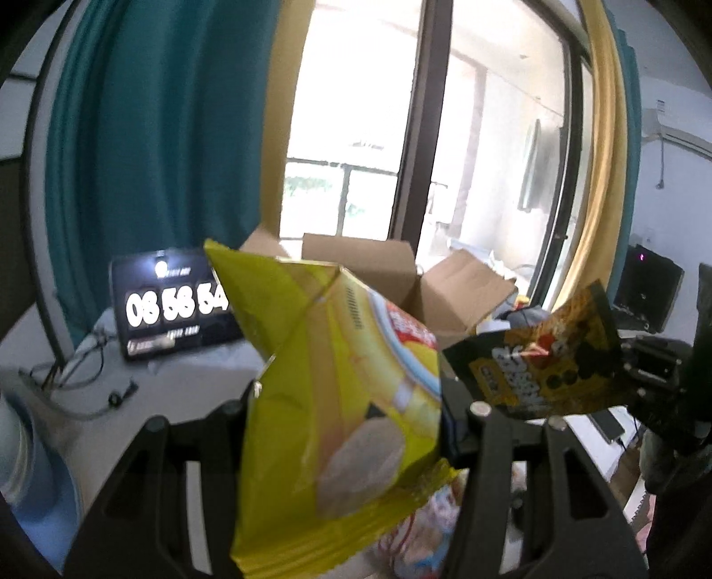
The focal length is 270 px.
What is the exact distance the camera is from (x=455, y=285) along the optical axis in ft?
1.65

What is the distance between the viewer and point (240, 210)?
432mm

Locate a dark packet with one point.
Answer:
(543, 356)

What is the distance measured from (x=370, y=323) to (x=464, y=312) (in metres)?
0.39

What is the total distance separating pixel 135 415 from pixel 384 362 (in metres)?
0.40

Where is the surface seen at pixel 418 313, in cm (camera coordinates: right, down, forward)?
(14.2, 5.8, 58.6)

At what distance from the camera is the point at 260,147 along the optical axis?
0.39 m

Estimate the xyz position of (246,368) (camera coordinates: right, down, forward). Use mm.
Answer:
(-182, 137, 423)

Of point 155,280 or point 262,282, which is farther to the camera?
point 155,280

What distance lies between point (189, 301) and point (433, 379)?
453 mm

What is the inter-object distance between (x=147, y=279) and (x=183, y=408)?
222 mm

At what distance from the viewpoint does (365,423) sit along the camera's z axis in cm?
6.5

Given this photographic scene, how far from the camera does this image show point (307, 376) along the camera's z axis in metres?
0.07

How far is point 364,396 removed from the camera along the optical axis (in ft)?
0.23

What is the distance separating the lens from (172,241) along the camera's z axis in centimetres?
40.7

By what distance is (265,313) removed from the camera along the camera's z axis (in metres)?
0.10

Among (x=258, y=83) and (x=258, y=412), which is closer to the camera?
(x=258, y=412)

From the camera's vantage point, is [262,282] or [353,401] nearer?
[353,401]

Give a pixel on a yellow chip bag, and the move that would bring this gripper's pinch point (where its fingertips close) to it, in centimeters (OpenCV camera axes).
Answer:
(338, 401), offset (-0.4, -0.5, -6.4)
